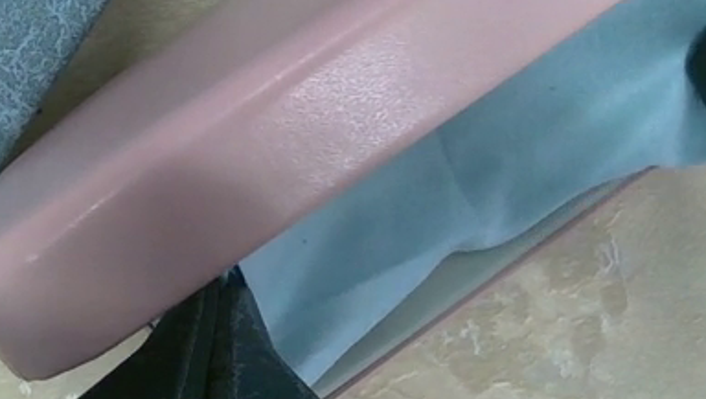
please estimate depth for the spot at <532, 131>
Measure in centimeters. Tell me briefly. Depth: 16.0 cm.
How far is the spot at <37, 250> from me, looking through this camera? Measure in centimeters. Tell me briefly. It's 6.9 cm away.
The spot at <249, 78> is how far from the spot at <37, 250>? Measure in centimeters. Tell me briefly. 2.5 cm or so.
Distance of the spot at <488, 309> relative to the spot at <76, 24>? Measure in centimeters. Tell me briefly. About 12.4 cm, straight-line.
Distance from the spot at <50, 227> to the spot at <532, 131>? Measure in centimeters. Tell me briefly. Best guess: 11.1 cm.
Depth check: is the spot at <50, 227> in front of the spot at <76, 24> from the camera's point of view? Yes.
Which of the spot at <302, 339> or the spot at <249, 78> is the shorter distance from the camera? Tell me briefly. The closer one is the spot at <249, 78>.
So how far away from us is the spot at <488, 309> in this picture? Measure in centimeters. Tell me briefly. Roughly 19.6 cm from the viewpoint.
